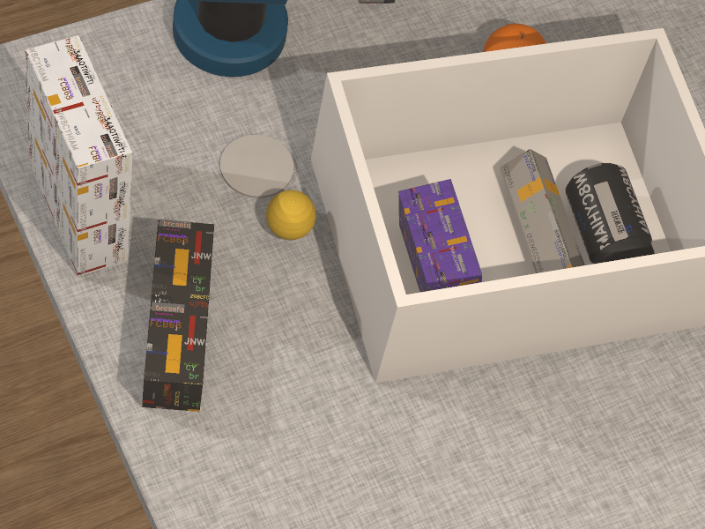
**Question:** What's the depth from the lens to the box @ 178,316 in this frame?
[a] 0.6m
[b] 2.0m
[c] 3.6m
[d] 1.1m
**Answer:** [b]

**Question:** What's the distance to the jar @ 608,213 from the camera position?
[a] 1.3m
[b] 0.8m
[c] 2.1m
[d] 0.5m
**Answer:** [c]

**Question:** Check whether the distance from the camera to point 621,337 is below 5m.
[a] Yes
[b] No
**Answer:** [a]

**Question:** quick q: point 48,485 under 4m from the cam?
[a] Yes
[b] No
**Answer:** [a]

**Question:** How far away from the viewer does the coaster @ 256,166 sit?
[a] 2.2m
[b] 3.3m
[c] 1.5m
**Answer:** [a]

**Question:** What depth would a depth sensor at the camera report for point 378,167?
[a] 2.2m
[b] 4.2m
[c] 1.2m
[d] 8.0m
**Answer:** [a]

